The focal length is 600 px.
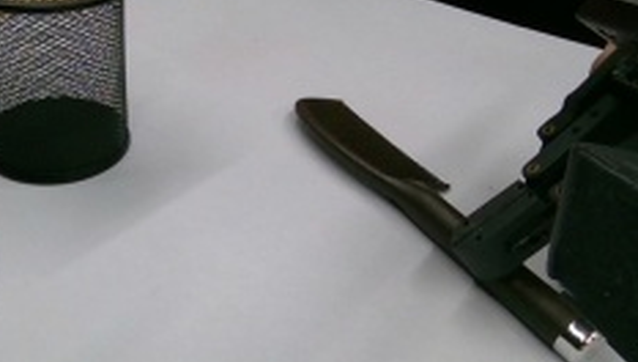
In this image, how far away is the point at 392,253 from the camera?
0.297 meters

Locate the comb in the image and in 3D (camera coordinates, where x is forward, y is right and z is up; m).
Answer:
[365,154], at (0.343, 0.025, 0.015)

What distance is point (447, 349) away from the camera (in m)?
0.255

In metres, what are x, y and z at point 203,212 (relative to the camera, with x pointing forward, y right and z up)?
(0.298, -0.059, -0.016)

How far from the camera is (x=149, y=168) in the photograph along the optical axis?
32.0cm

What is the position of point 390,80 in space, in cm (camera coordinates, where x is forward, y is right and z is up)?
(45.1, 5.1, 7.4)

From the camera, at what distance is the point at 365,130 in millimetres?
368

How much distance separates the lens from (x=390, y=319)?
10.31 inches

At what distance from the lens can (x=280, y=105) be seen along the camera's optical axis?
1.304 ft

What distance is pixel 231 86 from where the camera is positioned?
0.409 m

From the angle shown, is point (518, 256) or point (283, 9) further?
point (283, 9)

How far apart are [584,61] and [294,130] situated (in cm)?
29.3

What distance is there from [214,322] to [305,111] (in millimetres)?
168

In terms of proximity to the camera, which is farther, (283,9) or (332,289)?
(283,9)

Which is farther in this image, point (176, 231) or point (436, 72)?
point (436, 72)

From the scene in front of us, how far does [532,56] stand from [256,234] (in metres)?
0.344

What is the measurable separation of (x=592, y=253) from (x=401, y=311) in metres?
0.181

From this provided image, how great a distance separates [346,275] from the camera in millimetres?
279
